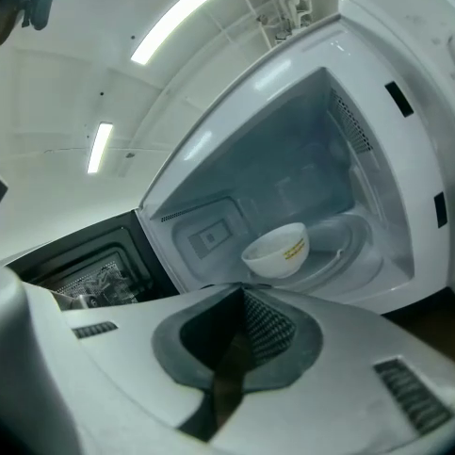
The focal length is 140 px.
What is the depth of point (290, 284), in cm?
16.3
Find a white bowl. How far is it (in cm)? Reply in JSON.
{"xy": [279, 252], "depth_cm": 14.8}
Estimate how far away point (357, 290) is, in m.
0.100
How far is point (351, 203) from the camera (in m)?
0.270
